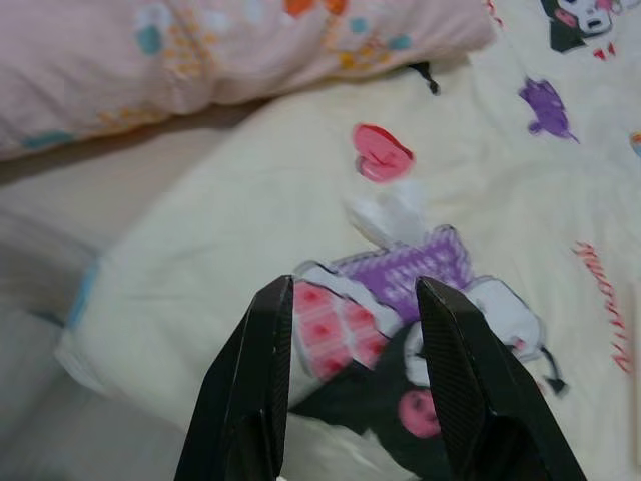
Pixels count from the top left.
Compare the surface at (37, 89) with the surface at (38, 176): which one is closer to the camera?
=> The nearer one is the surface at (37, 89).
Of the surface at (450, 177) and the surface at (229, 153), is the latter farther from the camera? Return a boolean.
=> false
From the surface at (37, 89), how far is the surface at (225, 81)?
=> The distance is about 14.6 centimetres.
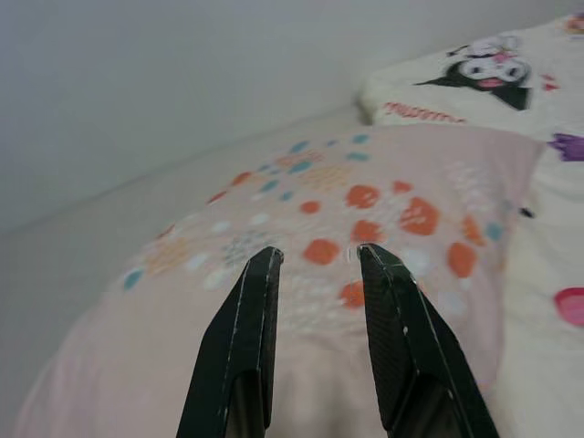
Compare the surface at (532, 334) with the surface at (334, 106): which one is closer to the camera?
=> The nearer one is the surface at (532, 334).
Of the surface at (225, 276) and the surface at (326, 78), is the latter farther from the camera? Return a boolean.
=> true
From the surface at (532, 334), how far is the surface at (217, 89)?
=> The distance is about 70.6 centimetres.
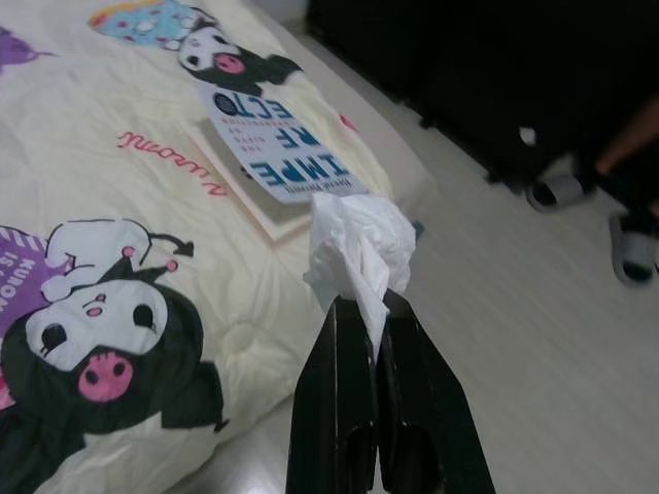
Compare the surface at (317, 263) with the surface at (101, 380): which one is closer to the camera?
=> The nearer one is the surface at (317, 263).
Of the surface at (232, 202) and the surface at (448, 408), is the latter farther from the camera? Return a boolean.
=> false
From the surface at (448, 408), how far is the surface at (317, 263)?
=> The distance is about 5.1 centimetres.
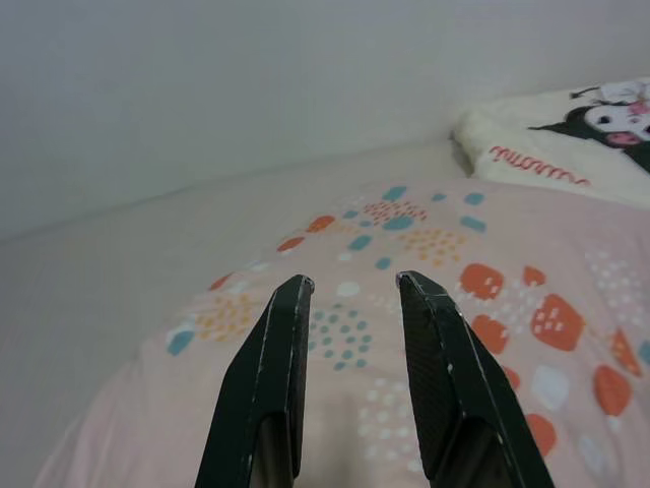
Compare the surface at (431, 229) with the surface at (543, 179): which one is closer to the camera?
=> The nearer one is the surface at (431, 229).
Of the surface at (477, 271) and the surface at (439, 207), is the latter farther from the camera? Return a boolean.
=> true
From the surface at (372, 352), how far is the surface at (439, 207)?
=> The distance is about 18.4 centimetres.
